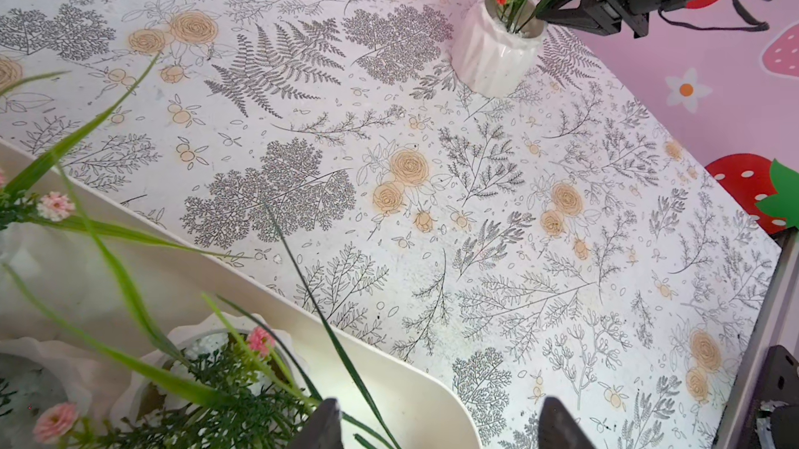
[request] Along the approach vector, what's the offset from the TCP to the potted gypsophila near (496, 46)?
[reply] 37.2 centimeters
[request] With depth held fixed, what translation aligns the gripper with the potted gypsophila near (496, 46)?
[reply] 5.4 centimeters to the right and 2.5 centimeters up
[request] From the end effector's own viewpoint, up or down to point at the grass blade near (30, 181)?
[reply] up
[request] What's the camera depth reading for the grass blade near (30, 181)?
[reply] 16.4 centimeters
